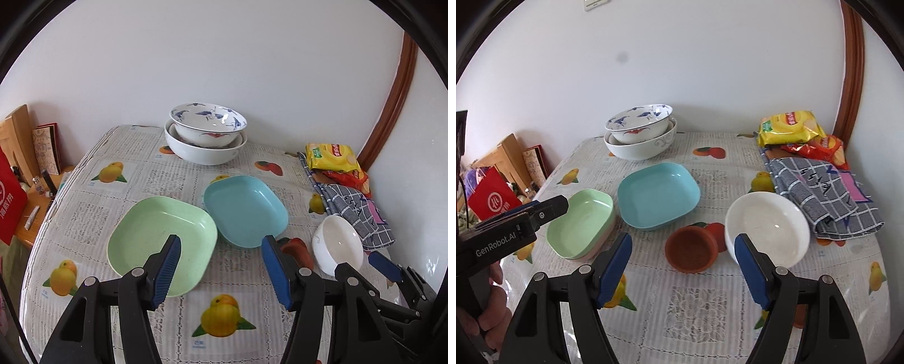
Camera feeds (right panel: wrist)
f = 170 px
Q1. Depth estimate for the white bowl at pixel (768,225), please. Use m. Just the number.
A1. 0.24

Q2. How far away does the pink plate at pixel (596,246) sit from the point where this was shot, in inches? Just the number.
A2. 9

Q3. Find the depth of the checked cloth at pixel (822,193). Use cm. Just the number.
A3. 26

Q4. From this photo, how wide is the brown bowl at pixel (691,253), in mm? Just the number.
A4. 72

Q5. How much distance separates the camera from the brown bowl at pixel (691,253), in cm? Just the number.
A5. 24

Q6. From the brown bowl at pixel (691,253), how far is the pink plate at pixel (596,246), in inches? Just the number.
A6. 6

